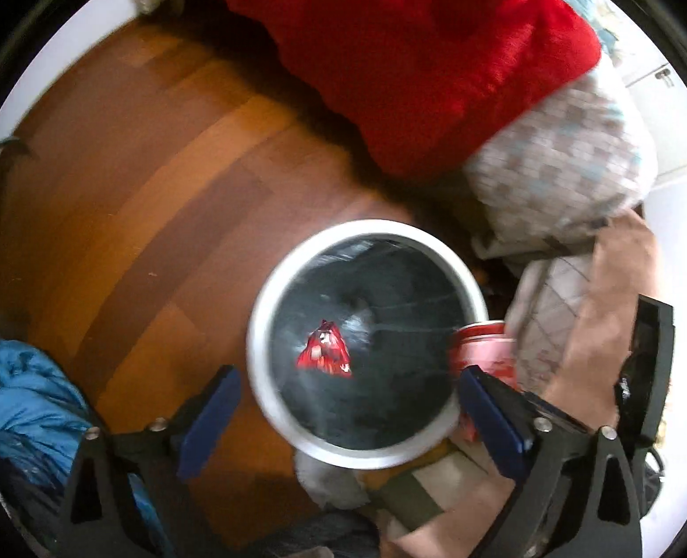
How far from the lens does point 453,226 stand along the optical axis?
0.602 metres

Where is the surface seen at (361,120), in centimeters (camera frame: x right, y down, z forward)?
(3.2, -31.0, 46.5)

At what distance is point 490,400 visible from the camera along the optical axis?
0.079 m

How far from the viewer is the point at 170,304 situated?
445 mm

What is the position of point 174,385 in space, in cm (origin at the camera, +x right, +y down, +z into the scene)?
(-33.0, 20.2, 42.4)

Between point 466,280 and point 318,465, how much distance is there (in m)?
0.407

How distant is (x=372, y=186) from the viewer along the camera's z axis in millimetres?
567

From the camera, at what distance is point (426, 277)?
1.012 feet

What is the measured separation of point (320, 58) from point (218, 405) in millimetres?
546

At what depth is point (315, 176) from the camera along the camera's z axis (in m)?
0.541

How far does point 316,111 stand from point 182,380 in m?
0.657

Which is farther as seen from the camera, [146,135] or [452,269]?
[146,135]

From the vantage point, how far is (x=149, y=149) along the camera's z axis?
0.463 metres

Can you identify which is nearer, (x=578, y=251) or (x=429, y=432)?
(x=429, y=432)

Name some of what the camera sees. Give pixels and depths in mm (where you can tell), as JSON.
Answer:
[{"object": "red wrapper", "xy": [325, 354]}, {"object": "red can", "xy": [482, 347], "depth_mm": 214}, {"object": "white-rimmed bin", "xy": [276, 299], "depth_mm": 221}]

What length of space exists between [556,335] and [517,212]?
0.657 feet

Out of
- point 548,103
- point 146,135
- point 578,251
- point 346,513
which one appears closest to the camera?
point 548,103

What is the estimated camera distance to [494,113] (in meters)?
0.281
